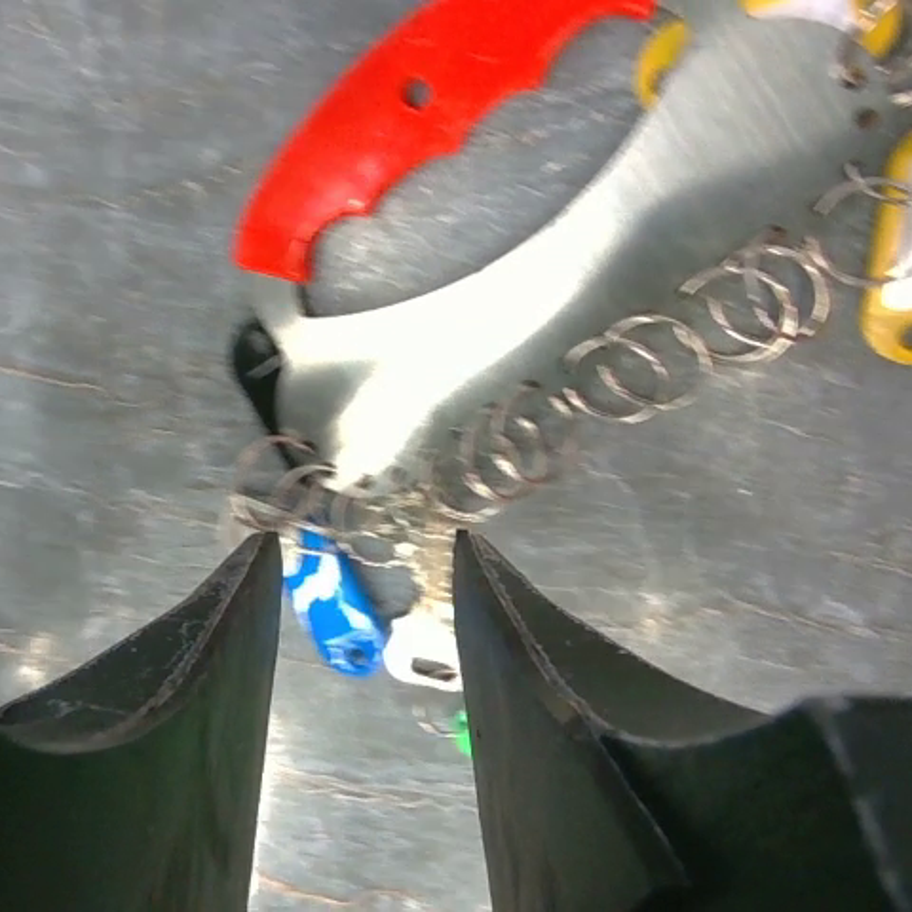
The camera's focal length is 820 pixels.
does the gripper need to shift left to line up with the red grip
(yes/no)
no
How much more forward travel do the fingers need to be level with the red grip? (in millimetres)
roughly 100 millimetres
